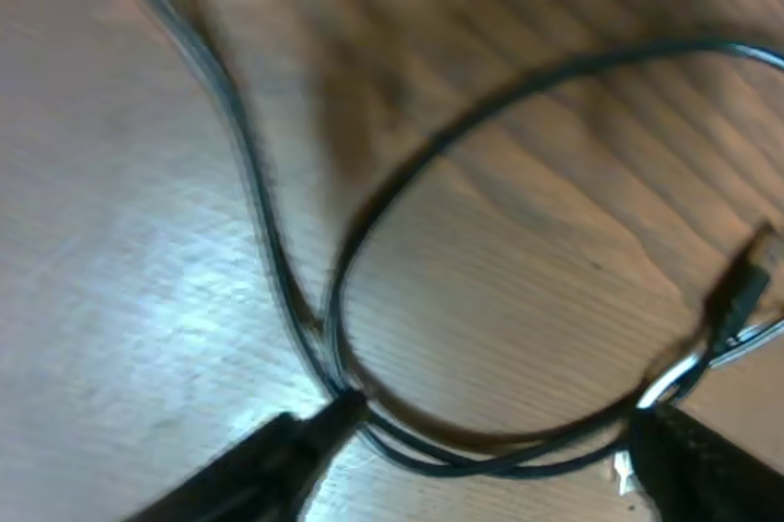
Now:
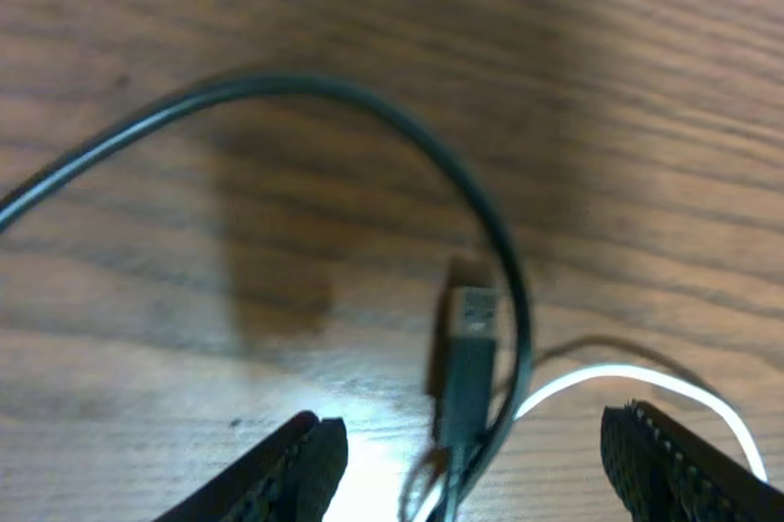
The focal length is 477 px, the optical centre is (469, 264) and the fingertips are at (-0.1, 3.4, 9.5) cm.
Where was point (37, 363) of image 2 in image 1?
[524, 178]
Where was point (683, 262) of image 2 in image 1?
out of view
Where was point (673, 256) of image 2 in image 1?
out of view
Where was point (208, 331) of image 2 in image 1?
[617, 198]
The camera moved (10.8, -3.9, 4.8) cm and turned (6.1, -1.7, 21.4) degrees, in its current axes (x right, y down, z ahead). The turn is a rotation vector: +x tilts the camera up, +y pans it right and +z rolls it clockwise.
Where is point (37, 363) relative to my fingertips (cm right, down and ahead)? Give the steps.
Same point in image 1: (524, 178)
Lens distortion: small
Without the rotation = (524, 178) rotated by (-6.1, 1.7, -21.4) degrees = (512, 212)
Parallax in x = 512 - 37 = 475 px
Pixels from centre = 512 - 469 = 43 px
Depth = (focal length × move right - pixels from centre × move ahead) / parallax = (477 × 10.8 - 43 × 4.8) / 475 = (5151.6 - 206.4) / 475 = 4945.2 / 475 = 10.4 cm
Right of the camera ≈ -9.6 cm
Down from the camera ≈ 2.2 cm
Offset = (right, down, depth) - fingertips = (-9.6, 2.2, 10.4) - (-0.1, 3.4, 9.5) = (-9.5, -1.2, 0.9) cm
Between the fingers? no
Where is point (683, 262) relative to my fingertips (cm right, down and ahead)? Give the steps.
Same point in image 1: out of view, so can't triangulate
Estimated depth ≈ 14.7 cm
Right of the camera = (x - centre x) × depth / focal length = (683 - 469) × 14.7 / 477 = 6.6 cm
Down from the camera = (y - centre y) × depth / focal length = (262 - 264) × 14.7 / 477 = -0.1 cm
Offset = (right, down, depth) - fingertips = (6.6, -0.1, 14.7) - (-0.1, 3.4, 9.5) = (6.7, -3.5, 5.2) cm
Between the fingers? no
